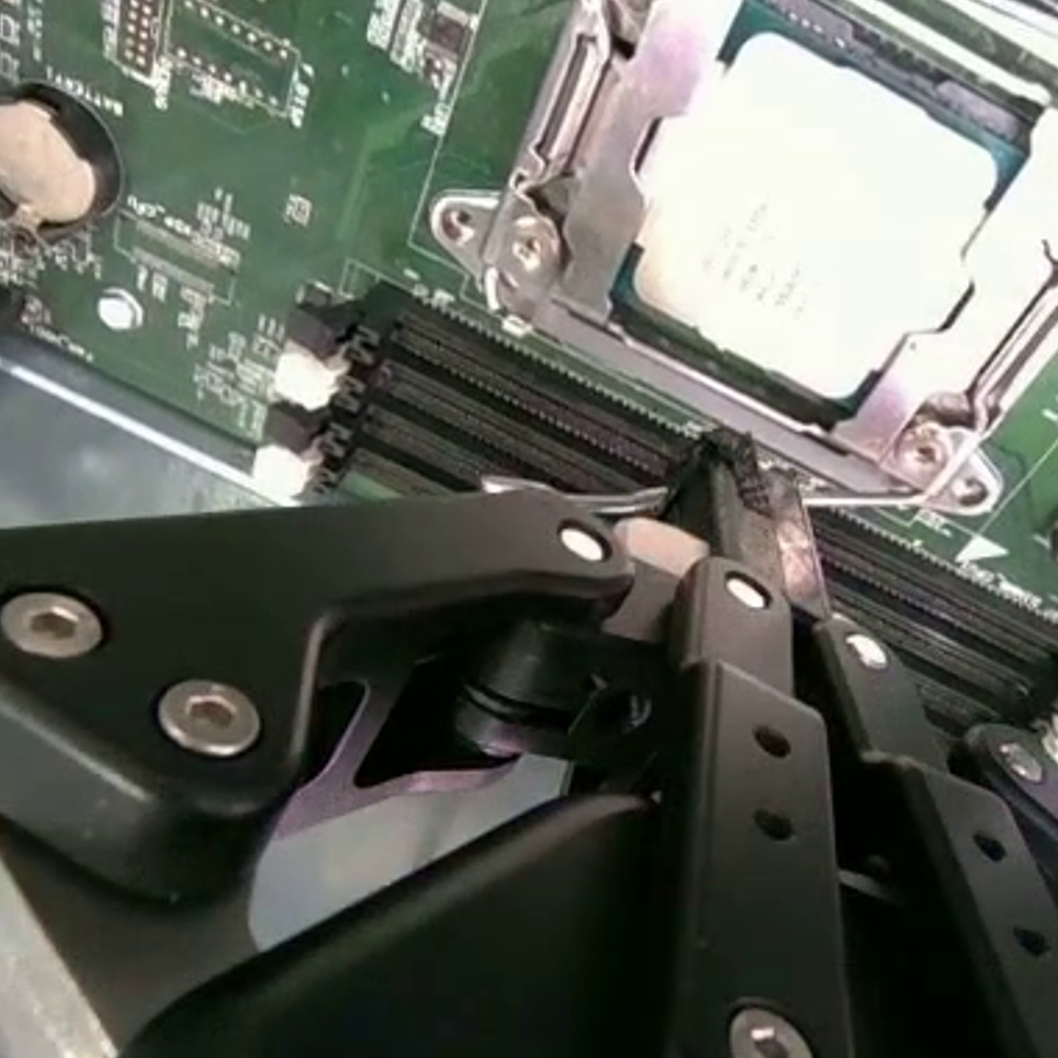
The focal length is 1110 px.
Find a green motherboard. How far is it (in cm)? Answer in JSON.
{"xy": [187, 43], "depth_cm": 16.8}
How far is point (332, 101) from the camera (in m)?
0.17
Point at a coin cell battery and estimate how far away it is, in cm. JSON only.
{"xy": [48, 157], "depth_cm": 17.8}
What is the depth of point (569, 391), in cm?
19.1
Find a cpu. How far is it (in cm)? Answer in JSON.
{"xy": [839, 207], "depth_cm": 15.5}
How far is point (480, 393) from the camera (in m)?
0.19
